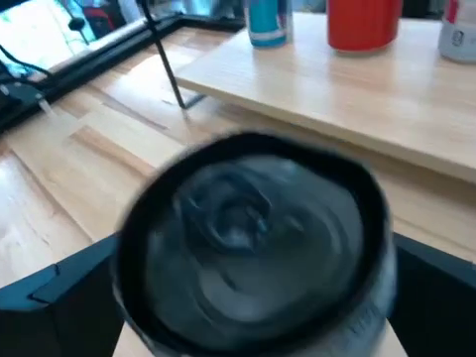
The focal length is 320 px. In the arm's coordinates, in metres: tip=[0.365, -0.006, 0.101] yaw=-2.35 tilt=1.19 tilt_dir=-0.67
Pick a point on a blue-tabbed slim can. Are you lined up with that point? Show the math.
Blue-tabbed slim can: at (263, 19)
Going straight down, the gripper lands at: (255, 234)
Gap right in the picture ≈ 0.025 m
Gap up in the picture ≈ 0.309 m
Picture right, in the arm's axes = (cos(yaw), sin(yaw)) = (cos(-2.35), sin(-2.35)) = (-0.703, -0.711)
Picture up, in the arm's axes = (-sin(yaw), cos(yaw)) = (0.711, -0.703)
Move = gap right × picture right + gap up × picture up = 0.025 × (-0.703, -0.711) + 0.309 × (0.711, -0.703) = (0.202, -0.235) m
Target = tip + move = (0.365, -0.006) + (0.202, -0.235) = (0.567, -0.241) m
Distance to move = √(0.202² + (-0.235)²) = 0.310 m
Lined up (within 0.02 m)? 0.310 ≥ 0.02, so no
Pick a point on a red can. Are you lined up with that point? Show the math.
Red can: at (362, 19)
Going straight down, the gripper lands at: (255, 234)
Gap right in the picture ≈ 0.109 m
Gap up in the picture ≈ 0.240 m
Picture right, in the arm's axes = (cos(yaw), sin(yaw)) = (cos(-2.35), sin(-2.35)) = (-0.703, -0.711)
Picture up, in the arm's axes = (-sin(yaw), cos(yaw)) = (0.711, -0.703)
Move = gap right × picture right + gap up × picture up = 0.109 × (-0.703, -0.711) + 0.240 × (0.711, -0.703) = (0.094, -0.246) m
Target = tip + move = (0.365, -0.006) + (0.094, -0.246) = (0.459, -0.252) m
Distance to move = √(0.094² + (-0.246)²) = 0.263 m
Lined up (within 0.02 m)? 0.263 ≥ 0.02, so no
